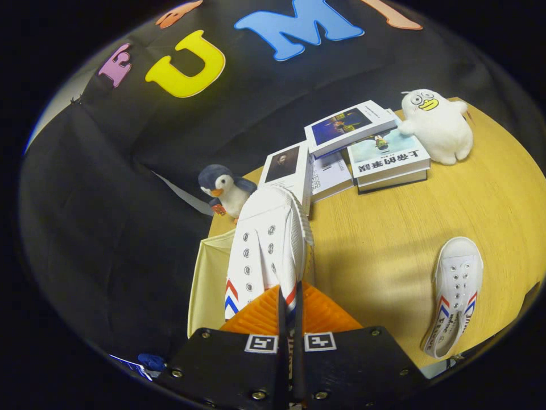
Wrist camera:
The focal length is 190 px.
In this picture, how far from the camera is the bench at 375,239?
A) 68 cm
B) 33 cm
Answer: B
camera to pixel 210,185 distance pls
A) 52 cm
B) 14 cm
C) 21 cm
D) 33 cm
Answer: A
What's the depth of pixel 301,200 in this frame?
A) 42 cm
B) 214 cm
C) 72 cm
D) 125 cm
Answer: A
